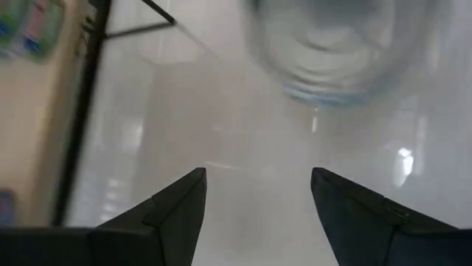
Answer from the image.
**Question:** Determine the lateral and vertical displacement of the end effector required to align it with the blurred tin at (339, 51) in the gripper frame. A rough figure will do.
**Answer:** right by 10 centimetres; up by 5 centimetres

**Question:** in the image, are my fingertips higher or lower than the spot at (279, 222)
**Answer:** higher

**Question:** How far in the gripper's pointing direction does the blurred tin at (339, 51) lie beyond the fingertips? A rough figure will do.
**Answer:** 18 centimetres

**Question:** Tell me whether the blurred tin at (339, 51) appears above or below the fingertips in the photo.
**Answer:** above

